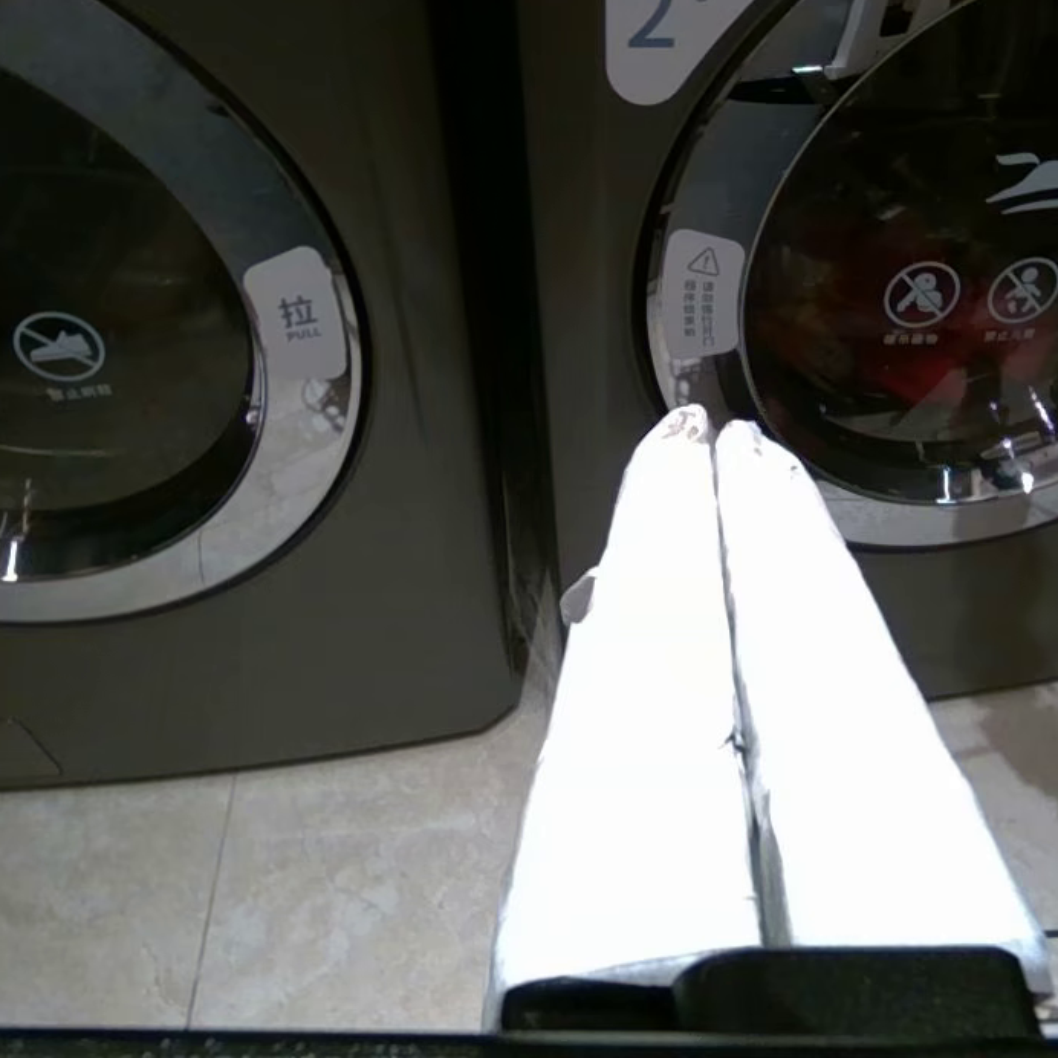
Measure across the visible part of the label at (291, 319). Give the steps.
Real size: about 5.6 cm
Edges: (259, 330), (339, 305)
Size in pixels = sqrt((339 - 259)^2 + (330 - 305)^2) = 84 px
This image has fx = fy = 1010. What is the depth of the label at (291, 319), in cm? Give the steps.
Distance = focal length * real size / size in pixels = 1010 * 5.6 / 84 = 67.3 cm
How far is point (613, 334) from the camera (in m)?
0.708
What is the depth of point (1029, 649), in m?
1.076
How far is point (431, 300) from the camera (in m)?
0.697
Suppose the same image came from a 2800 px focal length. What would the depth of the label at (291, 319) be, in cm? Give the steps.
Distance = focal length * real size / size in pixels = 2800 * 5.6 / 84 = 186.7 cm
